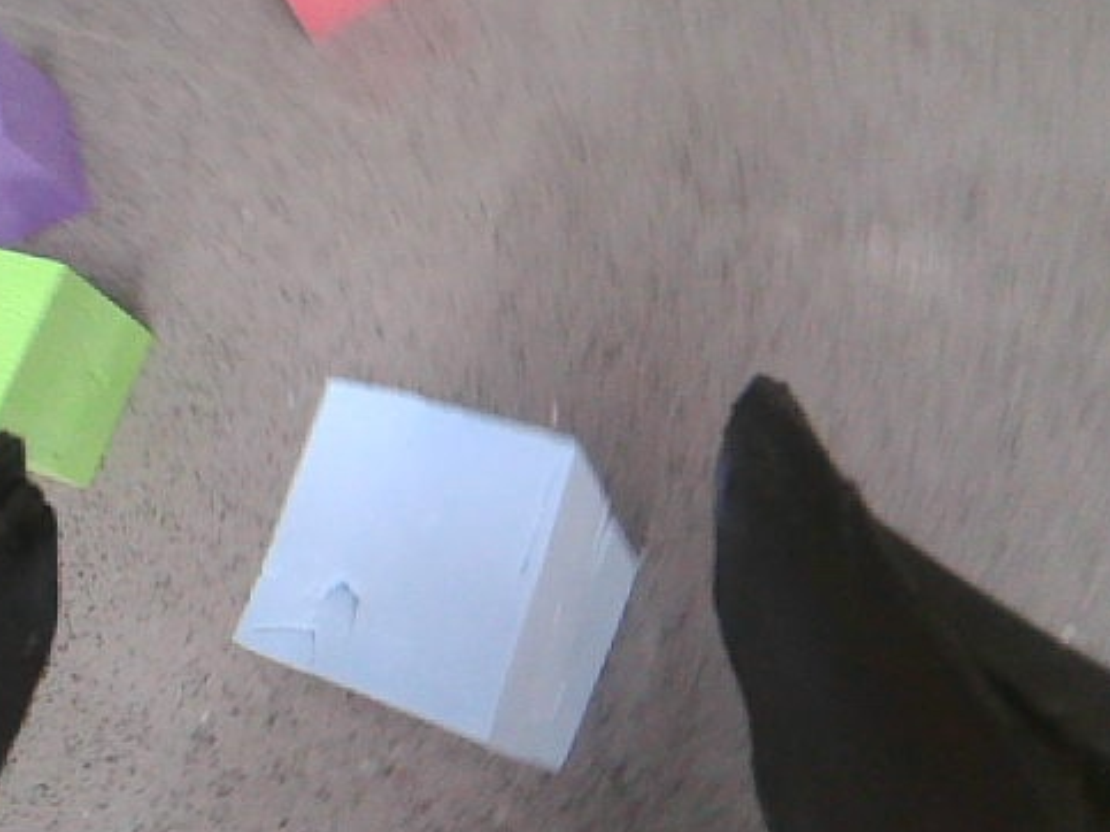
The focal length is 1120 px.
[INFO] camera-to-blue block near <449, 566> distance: 23.0 centimeters
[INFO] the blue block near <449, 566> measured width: 6.1 centimeters
